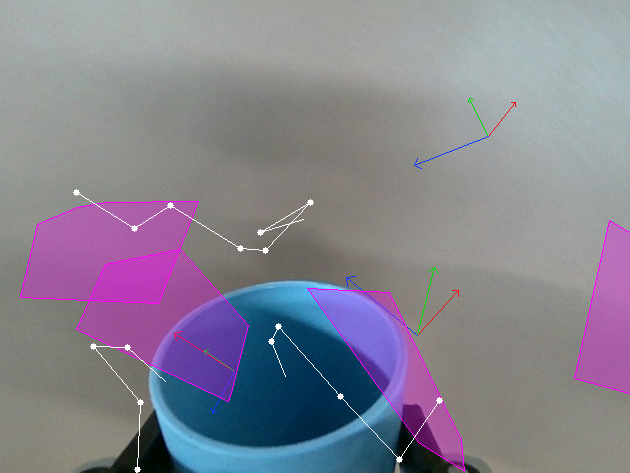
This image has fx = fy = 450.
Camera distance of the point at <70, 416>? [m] That's 0.355 m.
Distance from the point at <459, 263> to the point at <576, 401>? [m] Roughly 0.109 m.
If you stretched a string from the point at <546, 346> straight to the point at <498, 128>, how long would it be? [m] Estimated: 0.126 m.
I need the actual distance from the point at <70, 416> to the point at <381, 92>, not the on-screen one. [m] Around 0.340 m.
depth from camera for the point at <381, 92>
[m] The camera is 0.234 m from the point at <381, 92>.
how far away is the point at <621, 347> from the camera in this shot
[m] Estimated at 0.242 m.
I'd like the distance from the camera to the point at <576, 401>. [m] It's roughly 0.257 m from the lens.
